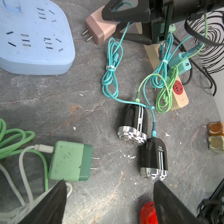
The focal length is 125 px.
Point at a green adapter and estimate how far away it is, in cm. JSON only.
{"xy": [70, 164], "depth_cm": 14.7}
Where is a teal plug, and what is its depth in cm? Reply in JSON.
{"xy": [183, 64], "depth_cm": 27.6}
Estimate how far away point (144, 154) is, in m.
0.226
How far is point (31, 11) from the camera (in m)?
0.161
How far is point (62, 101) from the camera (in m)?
0.186
